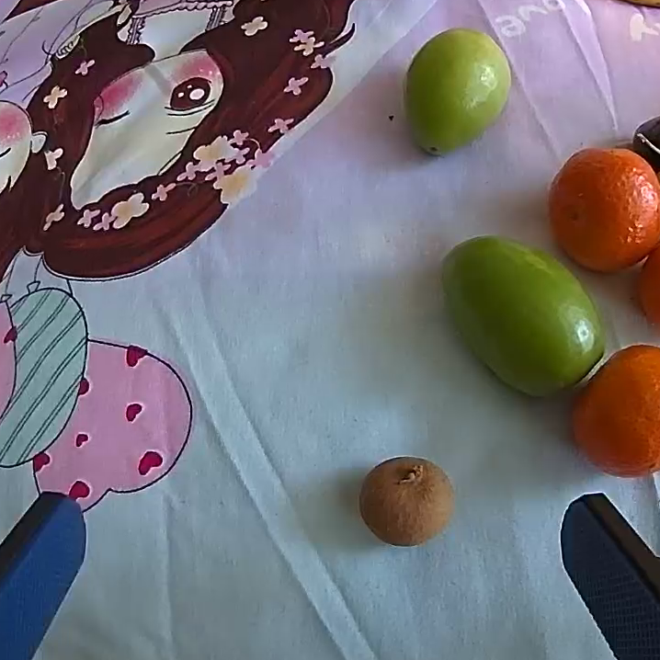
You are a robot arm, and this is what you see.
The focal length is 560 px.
<question>In a NumPy image array indexed as img[row, col] with row 0 at the top, is the row index of the tangerine near <606, 200> smaller than that of the green oval fruit near <518, 308>?</question>
<answer>Yes</answer>
<question>Asked which side of the green oval fruit near <518, 308> the small brown fruit near <406, 499> is on, which answer would be the truth, right or left?</question>
<answer>Left</answer>
<question>If the camera image is displayed rotated a half-turn, which side, left or right, would the small brown fruit near <406, 499> be on relative to the green oval fruit near <518, 308>?</question>
<answer>Right</answer>
<question>If this photo were mirrored left to right, would the tangerine near <606, 200> end up on the right half?</question>
<answer>No</answer>
